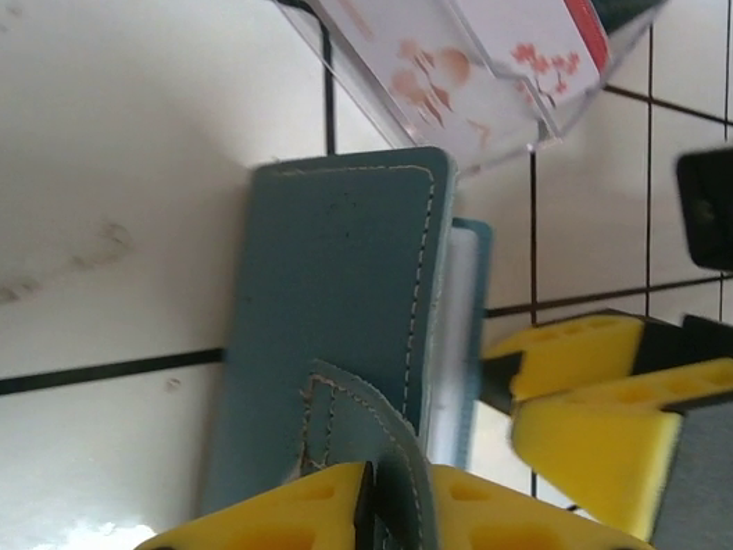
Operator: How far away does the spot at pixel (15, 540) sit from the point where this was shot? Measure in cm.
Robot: roughly 12.4cm
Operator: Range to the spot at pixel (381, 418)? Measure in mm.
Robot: roughly 92mm
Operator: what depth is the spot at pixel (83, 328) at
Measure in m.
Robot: roughly 0.131m
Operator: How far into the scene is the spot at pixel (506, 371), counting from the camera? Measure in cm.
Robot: roughly 18.4cm
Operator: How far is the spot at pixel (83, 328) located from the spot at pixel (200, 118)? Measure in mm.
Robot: roughly 60mm
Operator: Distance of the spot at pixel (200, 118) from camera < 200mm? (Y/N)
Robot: Y
